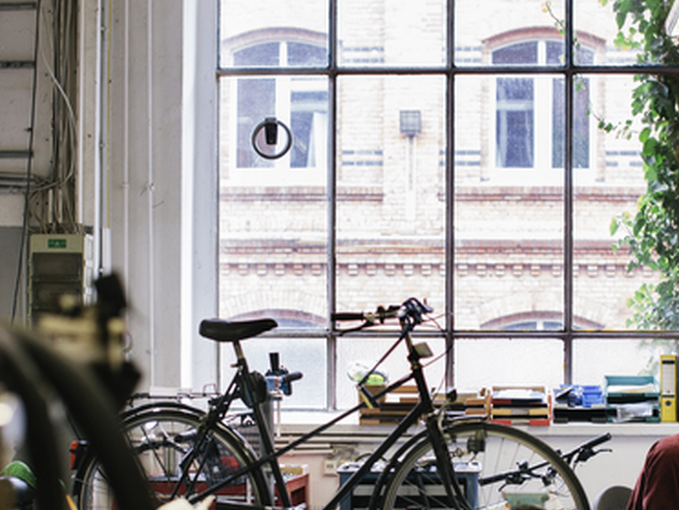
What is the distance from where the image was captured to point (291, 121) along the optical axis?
5.05 metres

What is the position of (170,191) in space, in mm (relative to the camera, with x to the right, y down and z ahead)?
(-942, -358, 4872)

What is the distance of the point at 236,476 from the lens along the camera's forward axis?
145 inches

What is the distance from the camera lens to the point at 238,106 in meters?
5.10

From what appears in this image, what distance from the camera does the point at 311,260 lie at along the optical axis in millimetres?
5012

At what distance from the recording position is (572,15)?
483 centimetres

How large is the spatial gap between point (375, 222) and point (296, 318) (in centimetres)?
73

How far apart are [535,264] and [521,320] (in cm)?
34

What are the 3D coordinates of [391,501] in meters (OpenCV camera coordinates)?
(0.22, 1.06, 3.62)

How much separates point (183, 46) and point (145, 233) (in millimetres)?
1070

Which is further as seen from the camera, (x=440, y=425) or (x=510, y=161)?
(x=510, y=161)

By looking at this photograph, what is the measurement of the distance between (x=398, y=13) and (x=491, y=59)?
61 centimetres

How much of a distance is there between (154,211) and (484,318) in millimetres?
1975

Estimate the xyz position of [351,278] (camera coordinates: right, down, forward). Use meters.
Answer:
(0.07, 0.14, 4.97)

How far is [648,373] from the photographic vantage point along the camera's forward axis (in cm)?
469

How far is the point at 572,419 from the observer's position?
14.7 feet

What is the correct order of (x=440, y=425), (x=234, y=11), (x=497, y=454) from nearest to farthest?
(x=440, y=425) → (x=497, y=454) → (x=234, y=11)

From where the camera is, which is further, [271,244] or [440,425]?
[271,244]

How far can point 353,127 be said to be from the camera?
16.3 ft

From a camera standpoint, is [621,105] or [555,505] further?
[621,105]

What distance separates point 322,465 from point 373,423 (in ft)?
1.25

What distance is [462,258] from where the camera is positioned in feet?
16.1

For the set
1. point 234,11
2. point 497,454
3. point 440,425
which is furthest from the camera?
point 234,11
